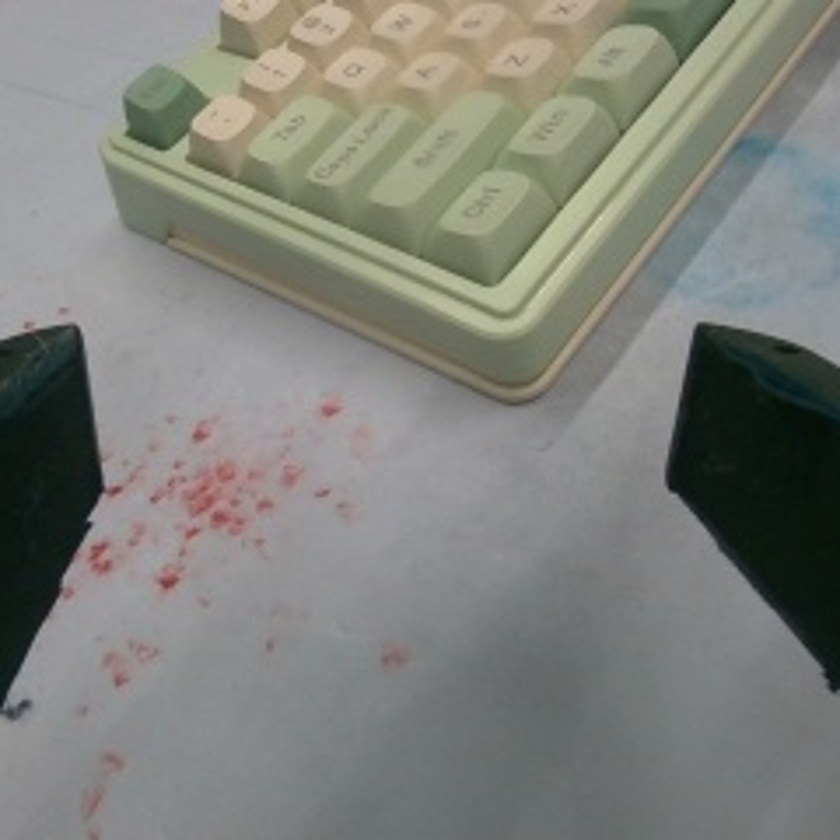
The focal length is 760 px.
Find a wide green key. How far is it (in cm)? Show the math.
Location: (162, 96)
Edge pixels: (136, 139), (180, 76)
Span in the image = √((180 − 136)² + (139 − 76)²) = 77 px
Actual span ≈ 2.0 cm
Distance from the camera = focal length × actual span / span in the image = 760 × 2.0 / 77 = 19.7 cm
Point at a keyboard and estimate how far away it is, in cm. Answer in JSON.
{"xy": [432, 162], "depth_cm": 15.7}
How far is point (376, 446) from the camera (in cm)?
16.0
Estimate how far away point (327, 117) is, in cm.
17.6
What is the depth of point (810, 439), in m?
0.079
